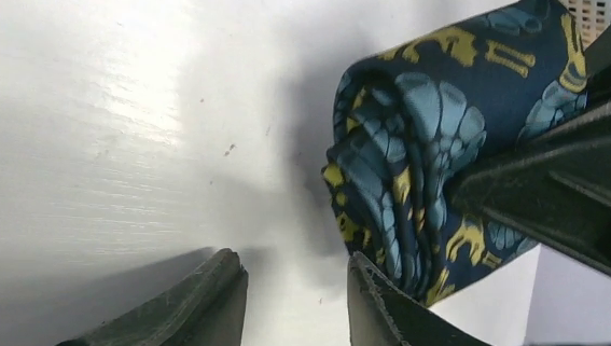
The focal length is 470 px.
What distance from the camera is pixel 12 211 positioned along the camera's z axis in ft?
0.337

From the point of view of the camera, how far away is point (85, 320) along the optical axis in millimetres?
119

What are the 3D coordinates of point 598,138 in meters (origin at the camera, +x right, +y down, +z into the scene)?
(0.100, -0.012, 0.158)

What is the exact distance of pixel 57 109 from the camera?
109 mm

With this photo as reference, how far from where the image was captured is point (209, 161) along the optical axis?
0.485ft

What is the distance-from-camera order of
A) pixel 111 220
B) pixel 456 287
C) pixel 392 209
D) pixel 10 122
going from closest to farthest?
pixel 10 122 < pixel 111 220 < pixel 392 209 < pixel 456 287

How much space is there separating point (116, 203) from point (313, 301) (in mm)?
108

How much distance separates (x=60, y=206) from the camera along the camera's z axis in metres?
0.111

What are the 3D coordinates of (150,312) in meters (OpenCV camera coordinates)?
(-0.031, 0.028, 0.091)

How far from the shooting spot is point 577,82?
0.526 feet

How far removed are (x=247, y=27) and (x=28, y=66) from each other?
7.0cm

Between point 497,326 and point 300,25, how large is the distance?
463 millimetres

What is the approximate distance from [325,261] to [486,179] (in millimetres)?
81

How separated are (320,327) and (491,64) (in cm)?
13.3

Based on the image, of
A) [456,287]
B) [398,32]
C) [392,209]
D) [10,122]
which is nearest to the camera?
[10,122]

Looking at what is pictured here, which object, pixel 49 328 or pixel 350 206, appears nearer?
pixel 49 328

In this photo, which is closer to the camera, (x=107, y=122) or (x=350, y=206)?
(x=107, y=122)

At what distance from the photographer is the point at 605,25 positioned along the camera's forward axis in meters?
0.491

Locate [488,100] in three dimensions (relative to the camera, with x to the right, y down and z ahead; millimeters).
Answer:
(57, -22, 148)

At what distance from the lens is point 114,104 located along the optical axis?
12.0 centimetres

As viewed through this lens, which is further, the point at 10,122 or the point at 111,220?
the point at 111,220

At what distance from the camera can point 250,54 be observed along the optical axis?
0.157 meters

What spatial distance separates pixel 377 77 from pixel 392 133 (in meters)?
0.018
